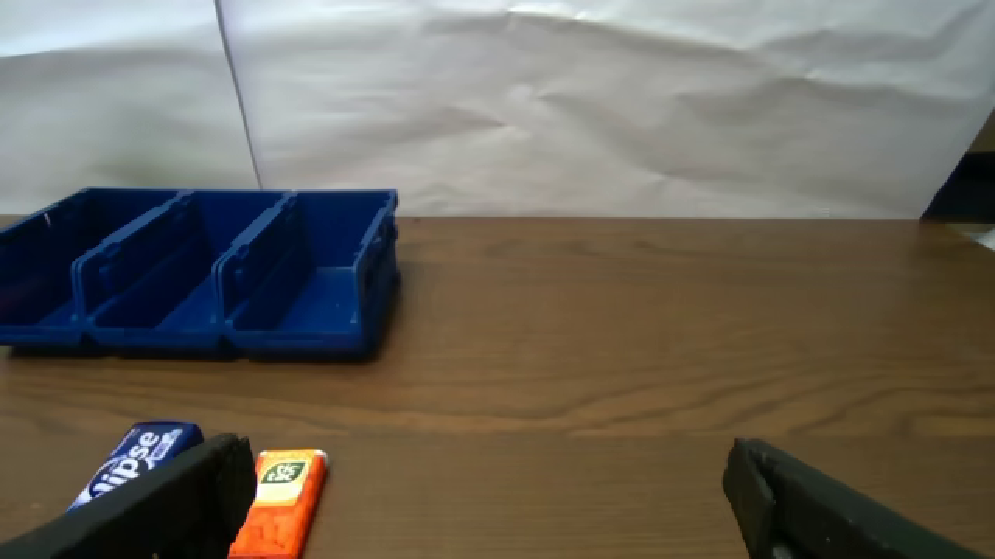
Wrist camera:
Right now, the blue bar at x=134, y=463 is 24.9 cm from the gripper tips.
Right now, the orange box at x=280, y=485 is 22.7 cm from the gripper tips.
